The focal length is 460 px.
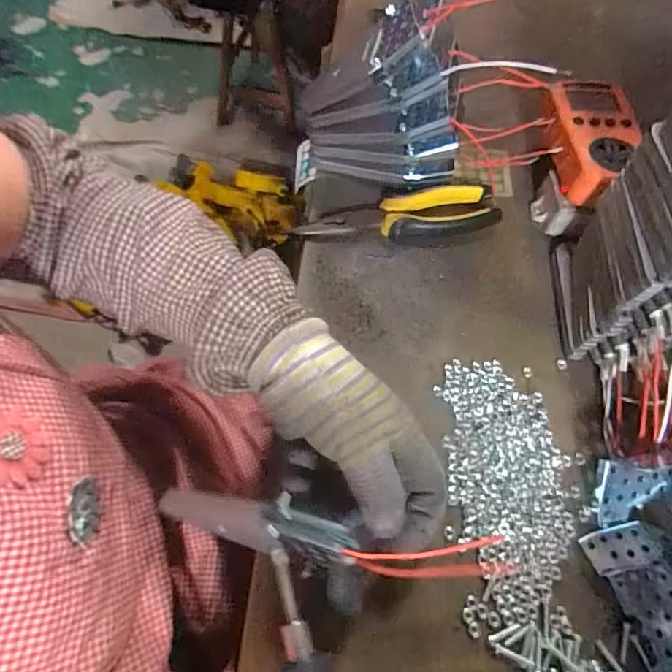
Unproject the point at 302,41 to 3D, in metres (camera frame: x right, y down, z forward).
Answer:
(-0.104, -0.911, 1.388)

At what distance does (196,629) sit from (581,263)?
396 millimetres

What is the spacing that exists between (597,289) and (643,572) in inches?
7.21

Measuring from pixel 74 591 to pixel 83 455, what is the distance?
7.0cm

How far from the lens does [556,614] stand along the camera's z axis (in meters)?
0.28

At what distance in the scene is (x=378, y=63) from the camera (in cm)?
31.6

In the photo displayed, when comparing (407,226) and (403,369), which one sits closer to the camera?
(403,369)

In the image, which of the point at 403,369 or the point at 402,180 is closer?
the point at 403,369

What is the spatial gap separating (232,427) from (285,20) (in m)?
1.37

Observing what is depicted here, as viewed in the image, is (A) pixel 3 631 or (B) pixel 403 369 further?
(B) pixel 403 369

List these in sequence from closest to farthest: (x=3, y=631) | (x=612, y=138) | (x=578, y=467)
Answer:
(x=3, y=631), (x=578, y=467), (x=612, y=138)

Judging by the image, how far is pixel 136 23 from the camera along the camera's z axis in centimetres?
189.2

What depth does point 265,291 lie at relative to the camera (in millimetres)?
254

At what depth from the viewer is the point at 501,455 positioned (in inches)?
12.42

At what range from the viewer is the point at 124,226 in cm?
27.7

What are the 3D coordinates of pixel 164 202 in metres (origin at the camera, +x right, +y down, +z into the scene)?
(-0.111, -0.086, 0.290)

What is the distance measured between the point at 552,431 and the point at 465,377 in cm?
7.0

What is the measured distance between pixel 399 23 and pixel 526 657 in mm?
410

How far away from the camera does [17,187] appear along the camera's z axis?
271 mm

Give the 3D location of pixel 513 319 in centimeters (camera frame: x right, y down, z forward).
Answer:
(14.3, -1.3, 37.2)

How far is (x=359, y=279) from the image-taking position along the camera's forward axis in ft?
1.24

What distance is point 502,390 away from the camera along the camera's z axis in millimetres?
339

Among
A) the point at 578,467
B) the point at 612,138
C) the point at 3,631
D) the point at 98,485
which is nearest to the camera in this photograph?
the point at 3,631
